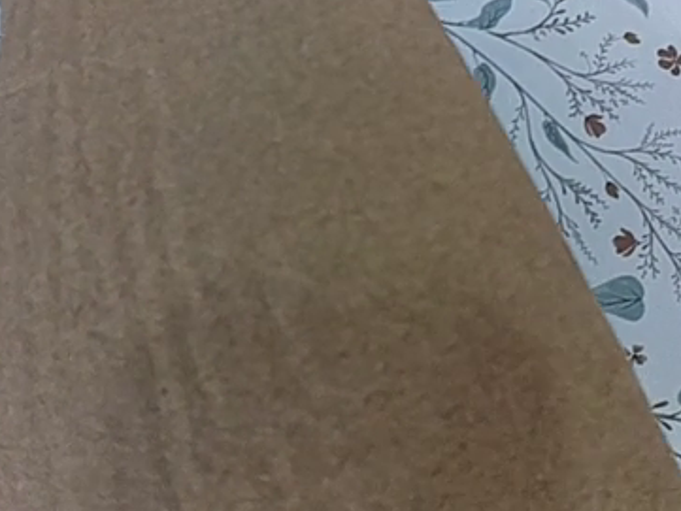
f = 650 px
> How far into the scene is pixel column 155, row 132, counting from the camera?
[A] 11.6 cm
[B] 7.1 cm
[B]
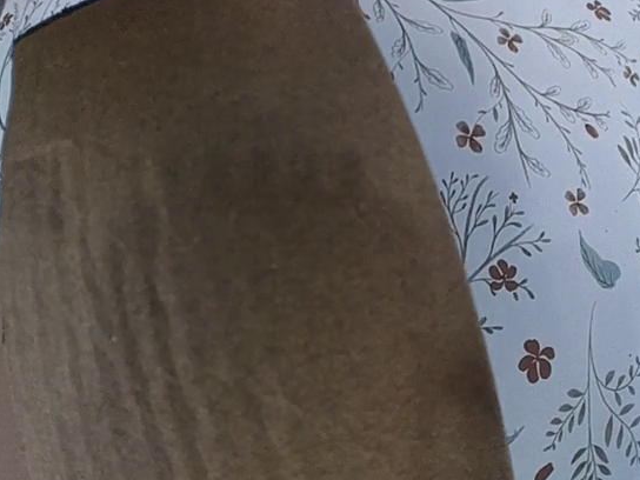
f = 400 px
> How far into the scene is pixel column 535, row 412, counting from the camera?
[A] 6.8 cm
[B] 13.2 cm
[B]
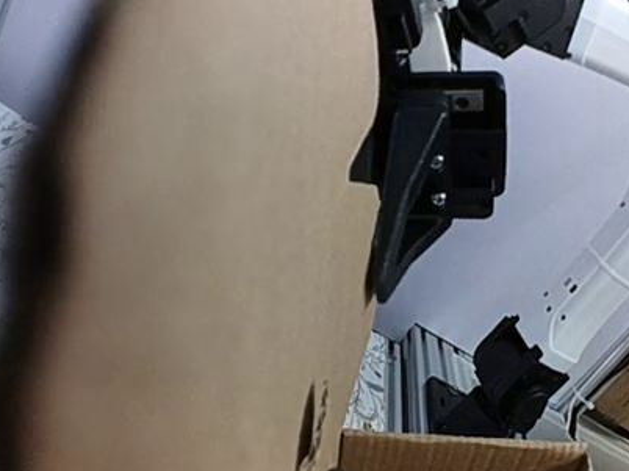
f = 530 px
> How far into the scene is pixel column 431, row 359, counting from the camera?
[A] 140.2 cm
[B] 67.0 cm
[B]
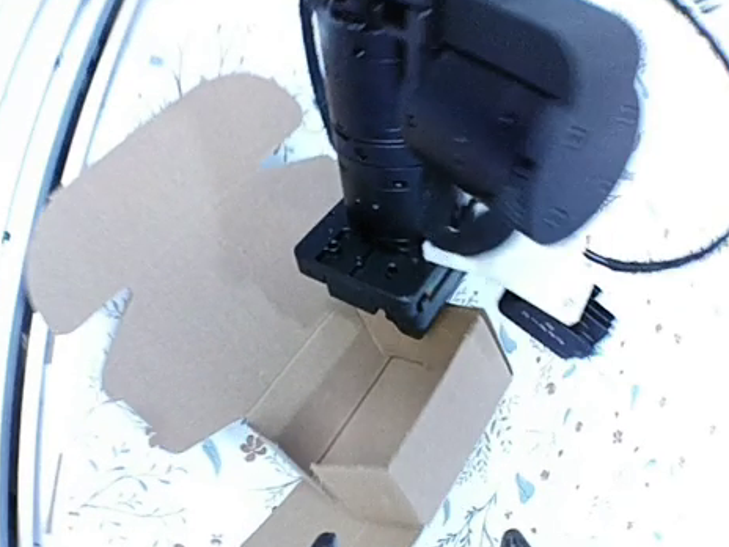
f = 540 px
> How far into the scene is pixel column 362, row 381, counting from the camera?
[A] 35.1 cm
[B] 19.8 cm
[A]
